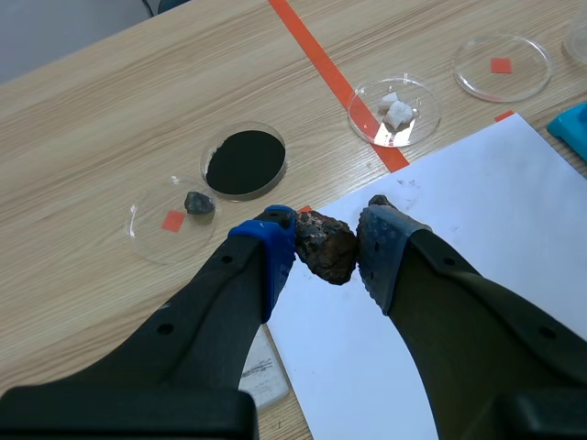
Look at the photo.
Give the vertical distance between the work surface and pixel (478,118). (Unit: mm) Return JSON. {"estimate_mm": 0}
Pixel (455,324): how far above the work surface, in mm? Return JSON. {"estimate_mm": 198}
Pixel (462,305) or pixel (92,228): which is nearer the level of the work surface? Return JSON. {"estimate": "pixel (92,228)"}
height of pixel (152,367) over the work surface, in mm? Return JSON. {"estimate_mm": 231}
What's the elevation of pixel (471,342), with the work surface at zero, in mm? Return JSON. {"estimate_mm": 202}
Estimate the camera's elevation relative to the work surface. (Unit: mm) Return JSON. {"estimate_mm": 295}
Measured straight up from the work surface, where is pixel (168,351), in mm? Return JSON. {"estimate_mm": 228}
